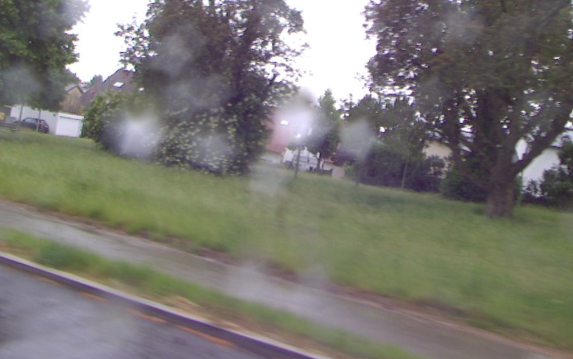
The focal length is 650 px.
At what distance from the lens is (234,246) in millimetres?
9049

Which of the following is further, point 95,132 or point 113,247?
point 95,132

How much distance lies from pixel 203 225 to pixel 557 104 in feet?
45.8

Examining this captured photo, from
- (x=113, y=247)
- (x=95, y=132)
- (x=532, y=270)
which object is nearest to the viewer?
(x=113, y=247)

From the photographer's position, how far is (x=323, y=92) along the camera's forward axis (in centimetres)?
5992

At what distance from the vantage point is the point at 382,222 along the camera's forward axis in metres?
15.5

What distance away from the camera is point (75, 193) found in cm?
1186

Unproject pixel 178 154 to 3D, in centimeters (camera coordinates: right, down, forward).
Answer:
(-427, -96, 2573)

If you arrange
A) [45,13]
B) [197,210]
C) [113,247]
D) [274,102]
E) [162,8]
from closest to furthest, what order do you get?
[113,247] < [197,210] < [45,13] < [274,102] < [162,8]

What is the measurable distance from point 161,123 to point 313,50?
8.67 metres

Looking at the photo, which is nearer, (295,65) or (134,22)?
(134,22)

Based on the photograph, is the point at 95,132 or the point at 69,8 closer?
the point at 69,8

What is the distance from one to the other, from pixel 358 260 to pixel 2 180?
6938mm

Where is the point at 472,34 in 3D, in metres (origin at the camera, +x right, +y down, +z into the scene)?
(5.93, -4.44, 20.56)

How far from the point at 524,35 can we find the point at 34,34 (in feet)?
55.5

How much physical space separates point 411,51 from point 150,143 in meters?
14.8

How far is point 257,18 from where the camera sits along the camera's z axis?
22.9 meters

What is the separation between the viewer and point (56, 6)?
930 inches

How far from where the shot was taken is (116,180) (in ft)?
49.0

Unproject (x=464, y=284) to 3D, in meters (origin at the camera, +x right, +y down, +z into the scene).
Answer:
(2.22, 1.26, 8.17)

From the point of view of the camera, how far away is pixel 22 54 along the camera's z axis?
75.0 ft

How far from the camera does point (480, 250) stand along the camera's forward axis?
525 inches

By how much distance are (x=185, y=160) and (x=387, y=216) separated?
10.3 m
